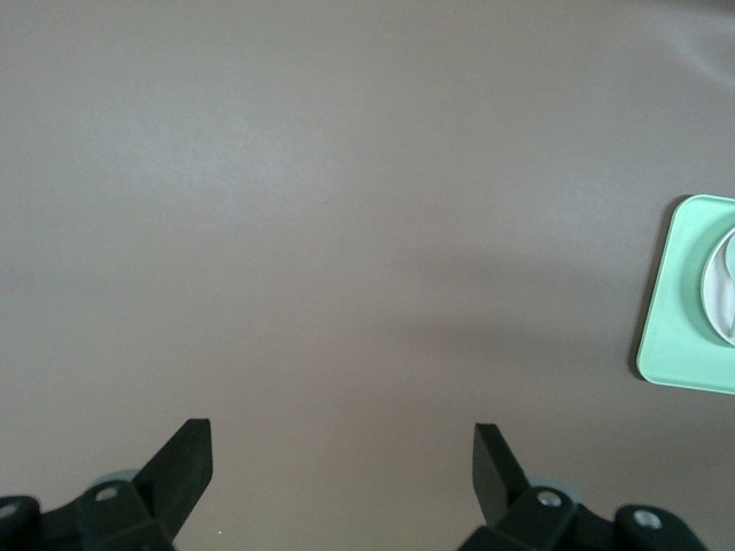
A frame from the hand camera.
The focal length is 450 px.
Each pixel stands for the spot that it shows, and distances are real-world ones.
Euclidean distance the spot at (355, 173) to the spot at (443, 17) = 0.223 m
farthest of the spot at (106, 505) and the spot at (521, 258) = The spot at (521, 258)
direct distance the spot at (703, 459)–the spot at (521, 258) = 0.410 m
